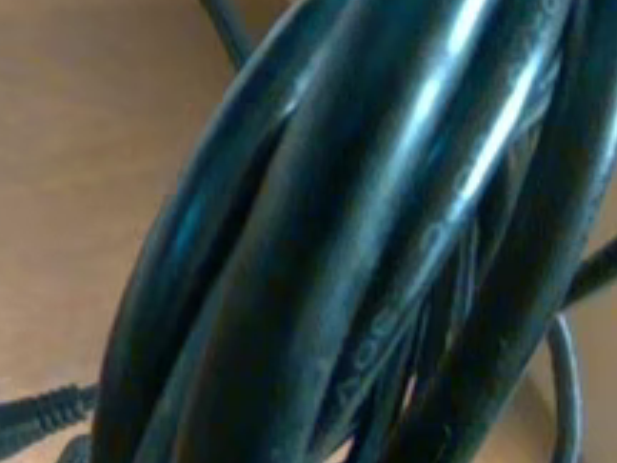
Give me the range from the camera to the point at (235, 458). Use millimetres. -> 60
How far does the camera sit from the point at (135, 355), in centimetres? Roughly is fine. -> 8
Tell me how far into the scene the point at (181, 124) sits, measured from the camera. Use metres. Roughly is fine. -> 0.69
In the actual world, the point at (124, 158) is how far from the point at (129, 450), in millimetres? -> 575
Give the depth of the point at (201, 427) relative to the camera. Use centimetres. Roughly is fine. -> 6
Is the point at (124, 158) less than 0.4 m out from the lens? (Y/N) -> N
